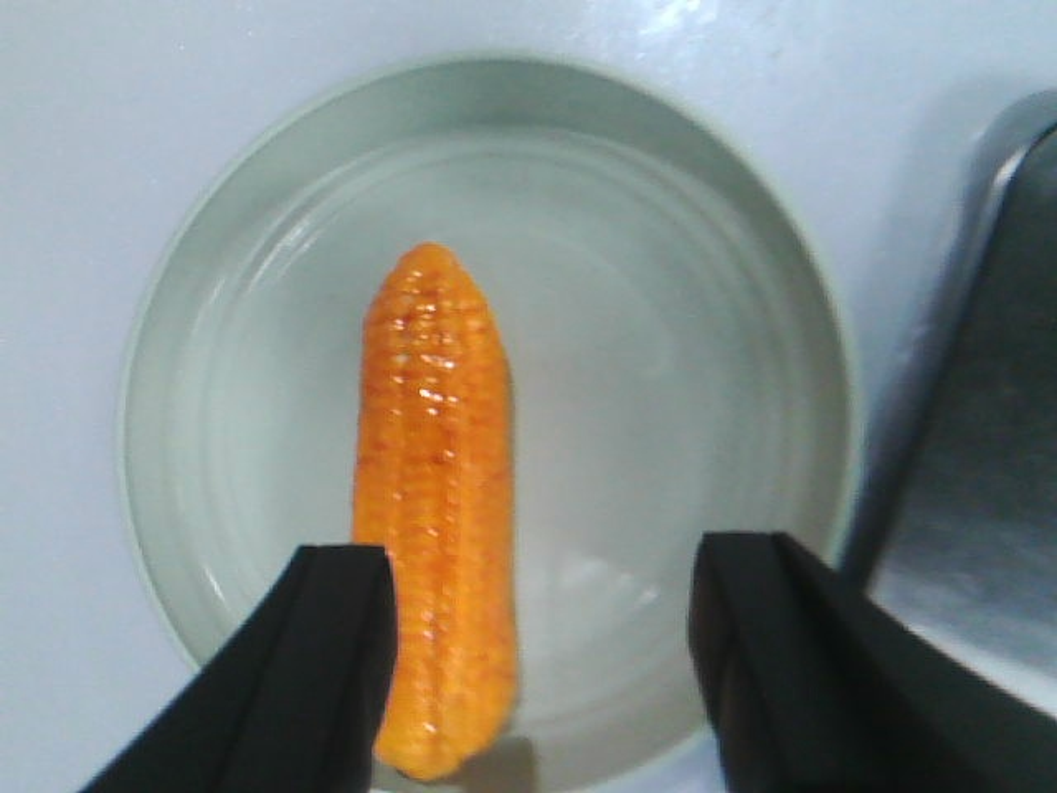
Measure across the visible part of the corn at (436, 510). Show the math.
True span: about 3.8 cm
Edges: (353, 513), (510, 509)
Span in pixels = sqrt((510 - 353)^2 + (513 - 509)^2) = 157 px
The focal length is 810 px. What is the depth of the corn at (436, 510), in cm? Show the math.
Depth = focal length * true span / span in pixels = 810 * 3.8 / 157 = 19.6 cm
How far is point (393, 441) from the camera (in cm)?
19.5
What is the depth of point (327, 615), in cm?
9.2
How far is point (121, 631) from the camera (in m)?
0.257
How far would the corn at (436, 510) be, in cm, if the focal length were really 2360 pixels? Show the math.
Depth = focal length * true span / span in pixels = 2360 * 3.8 / 157 = 57.1 cm
